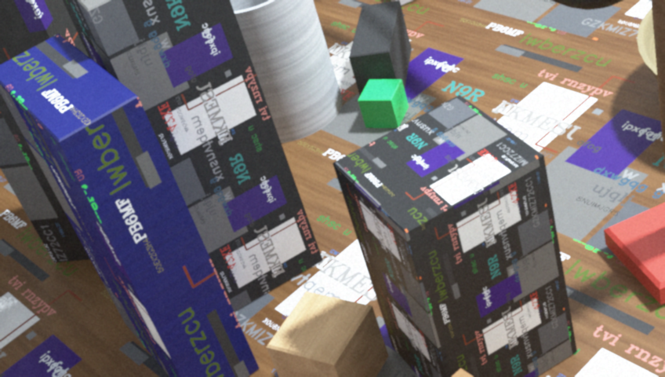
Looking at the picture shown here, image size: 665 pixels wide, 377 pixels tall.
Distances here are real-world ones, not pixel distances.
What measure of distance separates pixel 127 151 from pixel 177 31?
0.247 ft

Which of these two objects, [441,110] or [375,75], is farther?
[375,75]

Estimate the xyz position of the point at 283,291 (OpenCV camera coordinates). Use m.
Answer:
(-0.029, 0.060, 0.616)

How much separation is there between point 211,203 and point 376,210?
0.143 meters

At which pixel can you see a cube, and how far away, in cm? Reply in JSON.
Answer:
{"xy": [383, 104], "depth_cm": 70.2}

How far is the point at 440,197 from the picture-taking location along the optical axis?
44.5 centimetres

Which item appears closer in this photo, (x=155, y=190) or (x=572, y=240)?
(x=155, y=190)

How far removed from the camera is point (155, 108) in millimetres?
528

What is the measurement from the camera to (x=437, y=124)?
48.5 centimetres

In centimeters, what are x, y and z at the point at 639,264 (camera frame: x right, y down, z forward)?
(15.7, 3.9, 54.2)

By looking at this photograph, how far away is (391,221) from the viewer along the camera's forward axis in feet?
1.453

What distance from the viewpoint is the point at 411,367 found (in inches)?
21.37

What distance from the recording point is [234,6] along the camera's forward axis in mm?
742

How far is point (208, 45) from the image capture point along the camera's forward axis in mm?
526

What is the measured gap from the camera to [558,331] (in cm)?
51.1

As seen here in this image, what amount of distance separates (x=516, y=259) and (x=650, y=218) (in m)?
0.127

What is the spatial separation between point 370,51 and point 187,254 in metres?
0.256

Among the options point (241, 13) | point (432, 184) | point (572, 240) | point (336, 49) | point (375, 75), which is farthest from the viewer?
point (336, 49)
